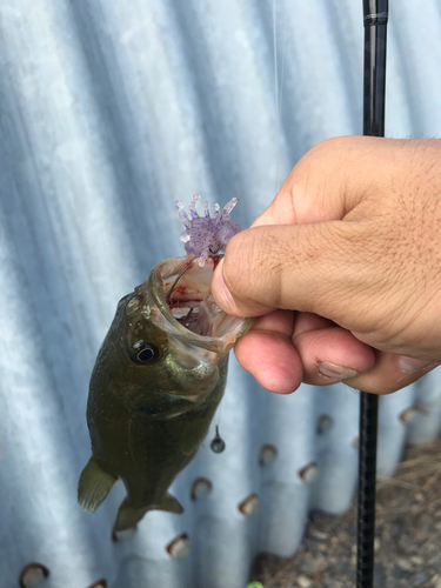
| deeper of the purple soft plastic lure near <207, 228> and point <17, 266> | Point <17, 266> |
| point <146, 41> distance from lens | 30.8 cm |
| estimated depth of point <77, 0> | 29.2 cm |
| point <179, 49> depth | 31.7 cm |
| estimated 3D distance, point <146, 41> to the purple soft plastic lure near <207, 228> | 12.7 cm |
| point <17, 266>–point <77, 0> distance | 11.6 cm |
